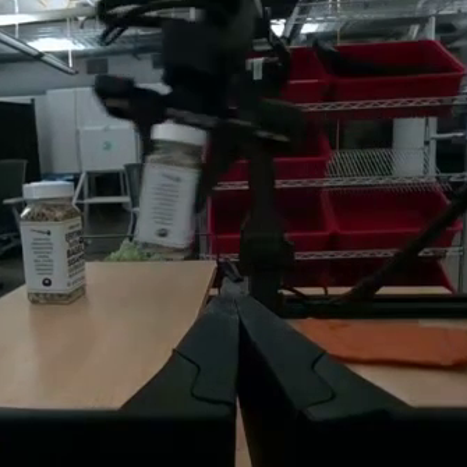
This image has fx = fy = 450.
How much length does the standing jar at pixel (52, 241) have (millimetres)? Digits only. 106
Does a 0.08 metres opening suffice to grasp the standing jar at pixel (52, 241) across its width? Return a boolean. True
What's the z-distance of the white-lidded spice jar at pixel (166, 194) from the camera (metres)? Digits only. 0.362
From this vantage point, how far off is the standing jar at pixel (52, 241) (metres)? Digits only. 0.393
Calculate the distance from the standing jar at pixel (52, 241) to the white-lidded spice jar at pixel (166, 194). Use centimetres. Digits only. 11.3
